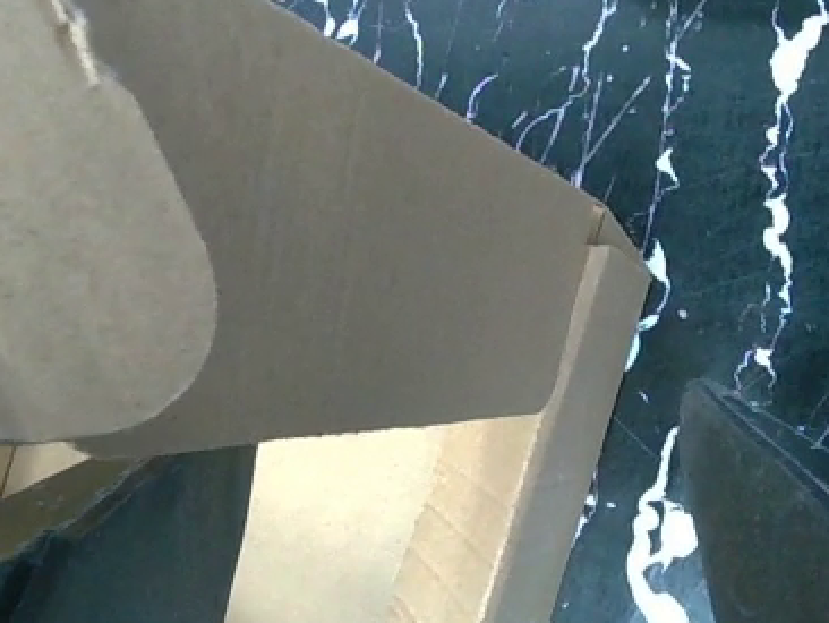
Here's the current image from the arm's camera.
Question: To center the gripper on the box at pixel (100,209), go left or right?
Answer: In this image, the box at pixel (100,209) sits on the gripper's left.

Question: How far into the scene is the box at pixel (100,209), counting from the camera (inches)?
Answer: Along the camera's viewing axis, the box at pixel (100,209) is 2.9 in out.

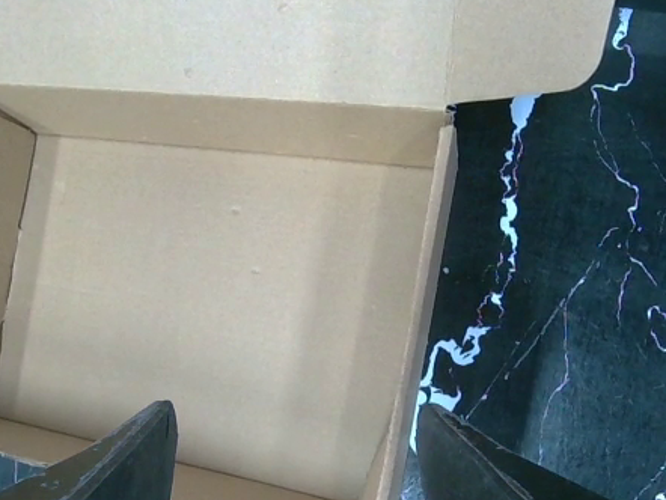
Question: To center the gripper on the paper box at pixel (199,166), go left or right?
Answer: In this image, the paper box sits on the gripper's left.

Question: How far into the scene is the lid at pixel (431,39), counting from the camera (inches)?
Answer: Along the camera's viewing axis, the lid at pixel (431,39) is 9.1 in out.

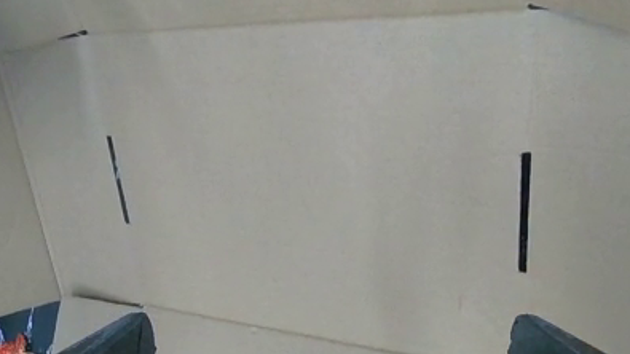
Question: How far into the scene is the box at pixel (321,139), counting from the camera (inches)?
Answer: Along the camera's viewing axis, the box at pixel (321,139) is 12.7 in out.

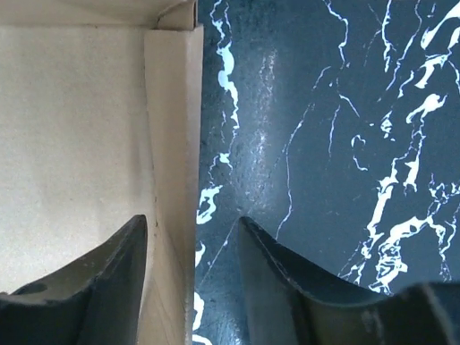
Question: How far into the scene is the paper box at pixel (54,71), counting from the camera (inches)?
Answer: Along the camera's viewing axis, the paper box is 5.4 in out.

